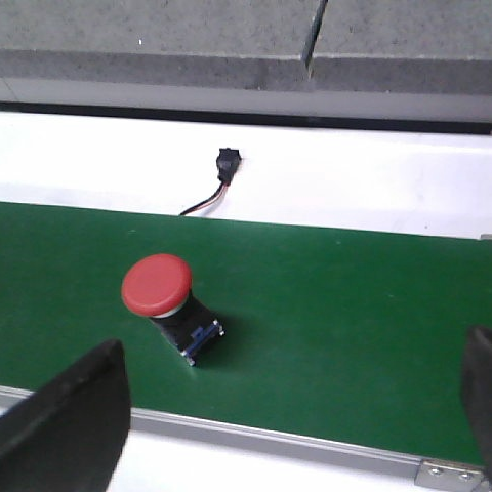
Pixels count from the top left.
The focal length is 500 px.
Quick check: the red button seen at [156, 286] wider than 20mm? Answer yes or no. yes
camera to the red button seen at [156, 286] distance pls about 265mm
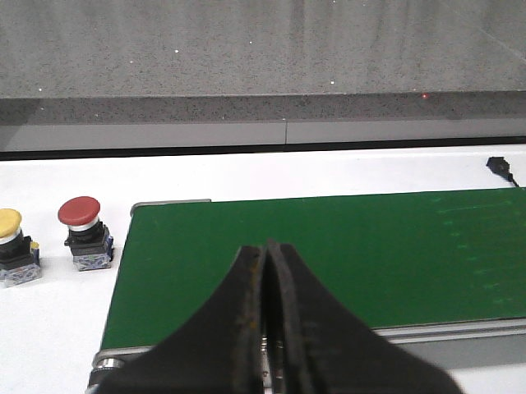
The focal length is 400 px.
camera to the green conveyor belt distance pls about 351mm
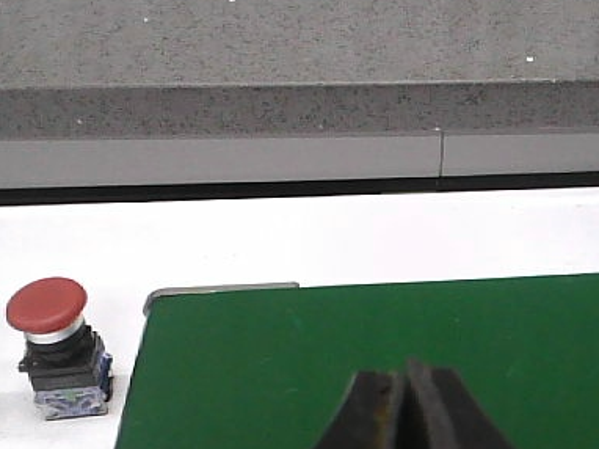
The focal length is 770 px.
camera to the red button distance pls about 389mm
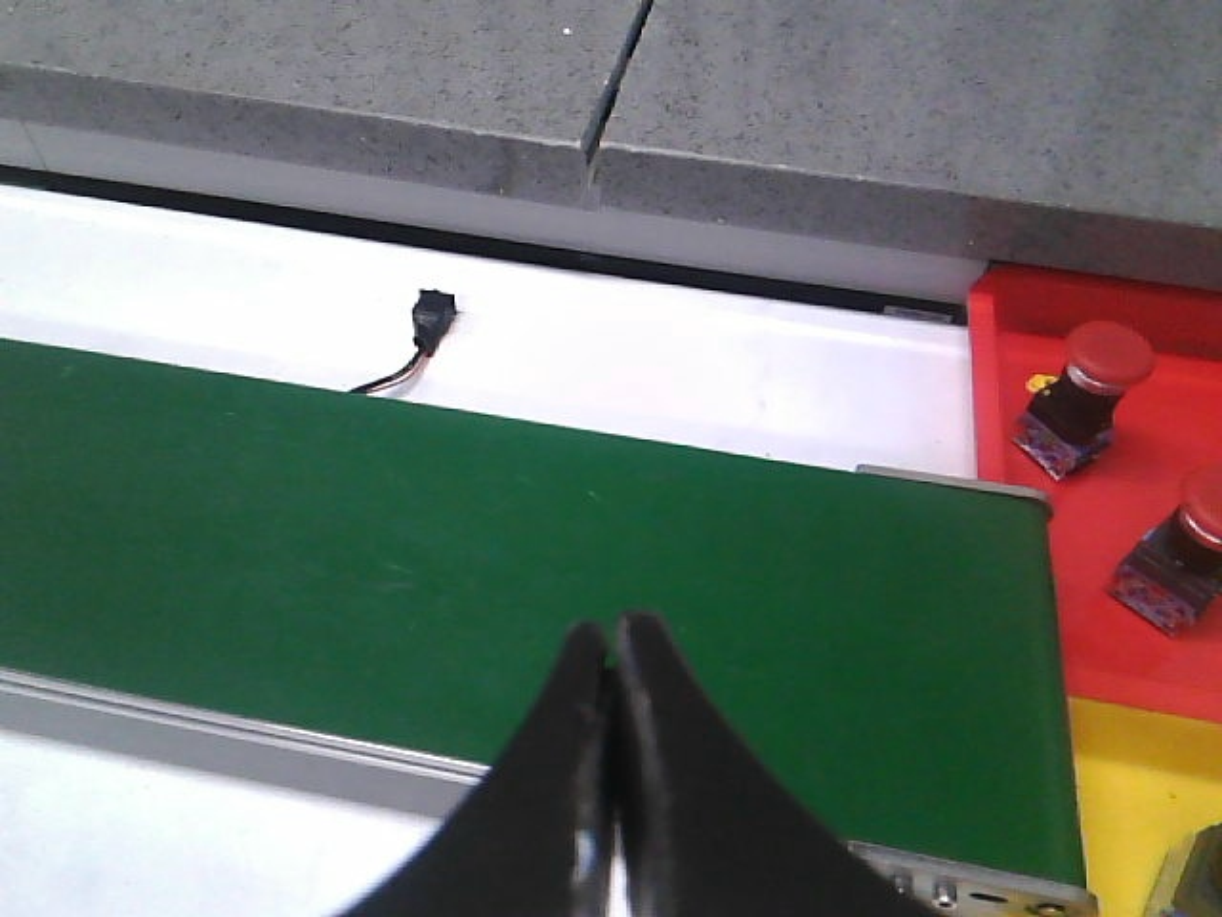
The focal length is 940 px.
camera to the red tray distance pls about 519mm
